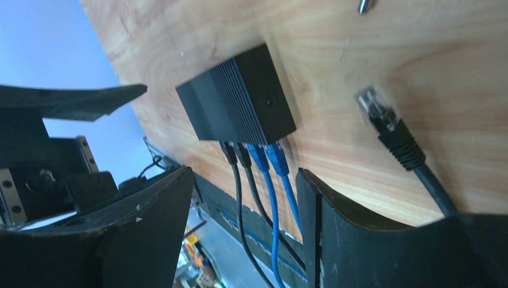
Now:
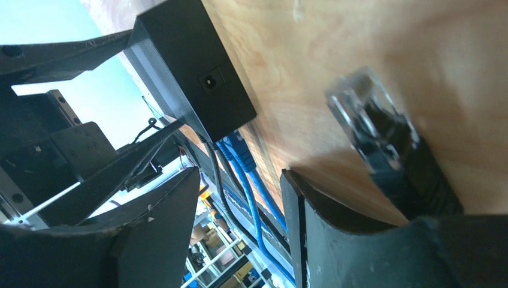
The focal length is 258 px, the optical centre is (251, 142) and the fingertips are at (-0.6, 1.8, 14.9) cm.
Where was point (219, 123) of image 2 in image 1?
[271, 131]
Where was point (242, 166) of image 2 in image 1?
[279, 171]
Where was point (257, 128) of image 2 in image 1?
[292, 142]
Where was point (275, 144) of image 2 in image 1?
[307, 152]
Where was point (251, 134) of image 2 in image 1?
[285, 148]
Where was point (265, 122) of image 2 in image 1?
[302, 133]
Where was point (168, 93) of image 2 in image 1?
[216, 116]
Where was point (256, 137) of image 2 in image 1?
[290, 149]
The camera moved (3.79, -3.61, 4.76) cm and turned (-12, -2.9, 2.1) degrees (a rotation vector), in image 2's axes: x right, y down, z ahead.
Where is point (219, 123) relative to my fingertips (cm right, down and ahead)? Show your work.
Match in image 1: (271, 131)
Lens distortion: small
With the camera's turn undone = (271, 131) rotated by (12, 2.9, -2.1) degrees = (284, 74)
Disparity in x = 284 - 219 = 65 px
Pixels from centre = 284 - 251 = 33 px
Depth = (focal length · move right - pixels from centre · move ahead) / disparity = (258 · 3.79 - 33 · 4.76) / 65 = (977.82 - 157.08) / 65 = 820.74 / 65 = 12.6 cm
Right of the camera = (x - centre x) · depth / focal length = (219 - 251) · 12.6 / 258 = -1.6 cm
Down from the camera = (y - centre y) · depth / focal length = (123 - 142) · 12.6 / 258 = -0.9 cm
From the fingertips = (right, down, depth) - fingertips = (-1.6, -0.9, 12.6) - (-0.6, 1.8, 14.9) = (-1.0, -2.7, -2.3) cm
Would the fingertips close on that exact spot? no
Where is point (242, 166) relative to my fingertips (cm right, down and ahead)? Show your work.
Match in image 1: (279, 171)
Lens distortion: small
With the camera's turn undone = (279, 171) rotated by (12, 2.9, -2.1) degrees = (292, 115)
Disparity in y = 115 - 166 = -51 px
Pixels from centre = 115 - 142 = -27 px
Depth = (focal length · move down - pixels from centre · move ahead) / disparity = (258 · (-3.61) - (-27) · 4.76) / (-51) = (-931.38 - (-128.52)) / (-51) = -802.86 / (-51) = 15.7 cm
Right of the camera = (x - centre x) · depth / focal length = (242 - 251) · 15.7 / 258 = -0.5 cm
Down from the camera = (y - centre y) · depth / focal length = (166 - 142) · 15.7 / 258 = 1.5 cm
From the fingertips = (right, down, depth) - fingertips = (-0.5, 1.5, 15.7) - (-0.6, 1.8, 14.9) = (0.1, -0.3, 0.8) cm
Would the fingertips close on that exact spot? maybe
